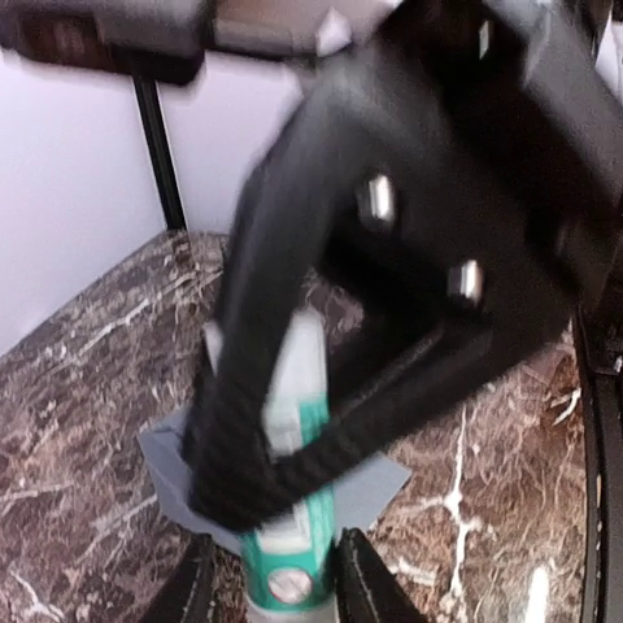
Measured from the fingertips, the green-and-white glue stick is 3 millimetres away.
